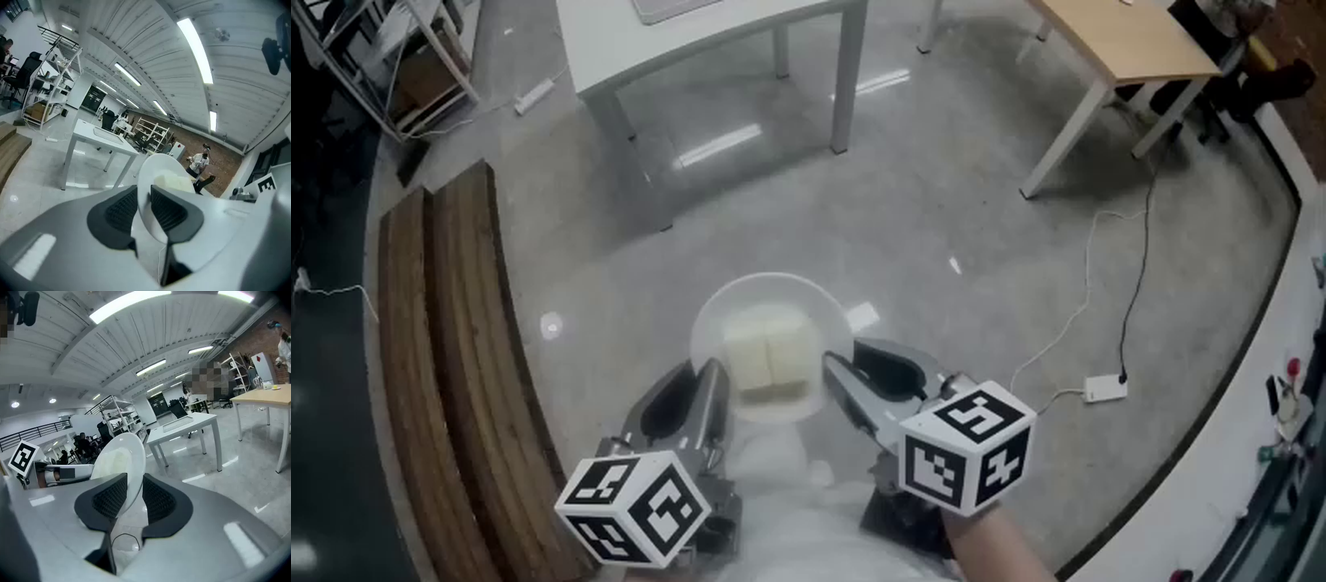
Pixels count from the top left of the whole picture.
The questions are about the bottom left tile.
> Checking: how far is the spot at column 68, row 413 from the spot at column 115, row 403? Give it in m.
6.39 meters
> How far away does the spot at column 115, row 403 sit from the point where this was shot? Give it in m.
2.16 meters
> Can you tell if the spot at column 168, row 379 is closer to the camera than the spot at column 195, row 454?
No
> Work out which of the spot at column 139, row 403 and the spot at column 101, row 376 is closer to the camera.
The spot at column 101, row 376
